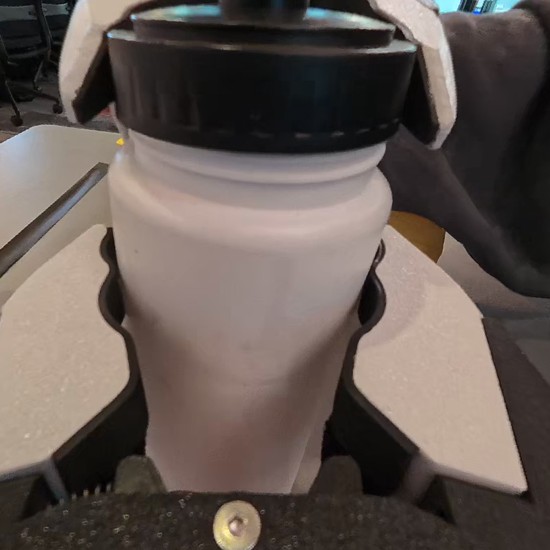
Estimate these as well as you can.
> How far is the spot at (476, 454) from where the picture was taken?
About 6.5 cm.
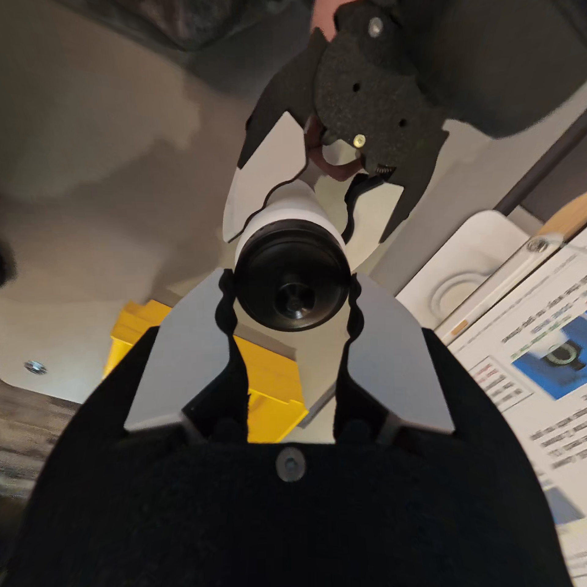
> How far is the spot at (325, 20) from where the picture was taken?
About 13.4 cm.
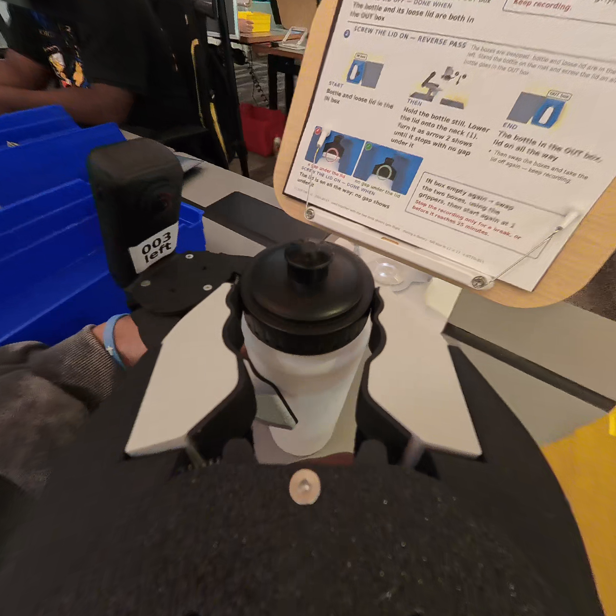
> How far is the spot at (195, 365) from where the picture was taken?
About 7.9 cm.
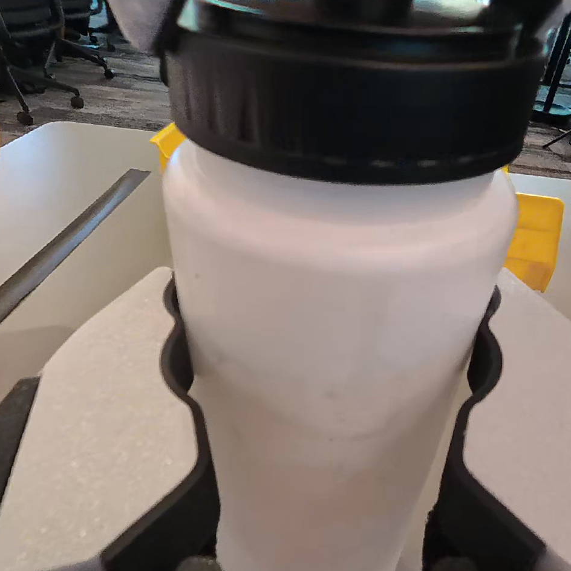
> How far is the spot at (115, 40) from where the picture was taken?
About 444.6 cm.
